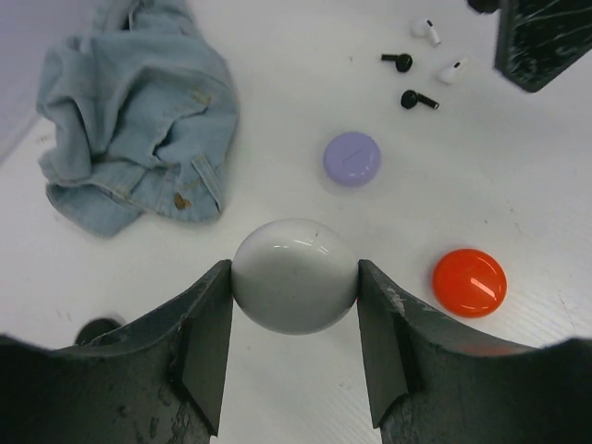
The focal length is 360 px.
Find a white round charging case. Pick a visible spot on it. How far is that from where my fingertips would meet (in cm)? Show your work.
Where the fingertips would meet: pixel (295, 268), depth ~ 14.9 cm
White round charging case: pixel (294, 276), depth ~ 13.1 cm
Ahead = object depth - fingertip depth = 13.1 - 14.9 = -1.8 cm
Right of the fingertips ~ 0.0 cm
Down from the fingertips ~ 0.1 cm
Straight-line distance = sqrt(ahead**2 + right**2 + down**2) = sqrt((-1.8)**2 + 0.0**2 + 0.1**2) = 1.8 cm
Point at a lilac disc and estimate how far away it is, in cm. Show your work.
Position in the image: (351, 158)
Edges: (323, 159), (380, 159)
Apparent size = 380 - 323 = 57 px
Physical size ~ 4.9 cm
Distance = focal length * physical size / apparent size = 360 * 4.9 / 57 = 30.9 cm
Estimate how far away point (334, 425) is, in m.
0.26
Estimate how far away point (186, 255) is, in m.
0.34
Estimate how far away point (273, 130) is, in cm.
35.9
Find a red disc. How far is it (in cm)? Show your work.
Position in the image: (470, 282)
Edges: (468, 248), (468, 317)
Apparent size = 317 - 248 = 69 px
Physical size ~ 4.8 cm
Distance = focal length * physical size / apparent size = 360 * 4.8 / 69 = 25.0 cm
